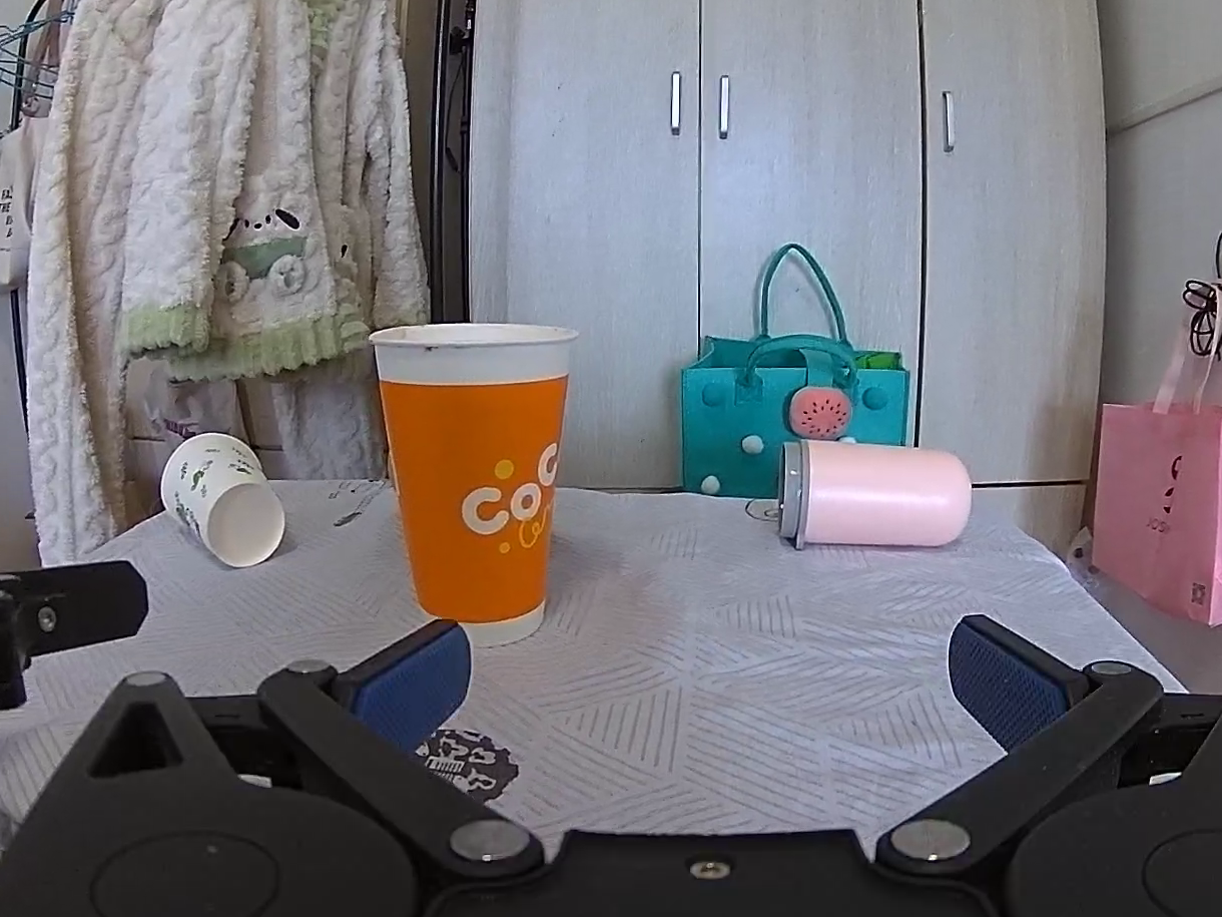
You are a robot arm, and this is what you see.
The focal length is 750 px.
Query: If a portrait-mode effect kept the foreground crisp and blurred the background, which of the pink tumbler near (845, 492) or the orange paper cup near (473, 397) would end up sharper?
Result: The orange paper cup
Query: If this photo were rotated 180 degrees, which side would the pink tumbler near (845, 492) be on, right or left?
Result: Left
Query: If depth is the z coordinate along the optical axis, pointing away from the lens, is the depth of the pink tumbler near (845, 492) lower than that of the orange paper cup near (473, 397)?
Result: No
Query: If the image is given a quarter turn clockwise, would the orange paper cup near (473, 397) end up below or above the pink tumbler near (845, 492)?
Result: Above
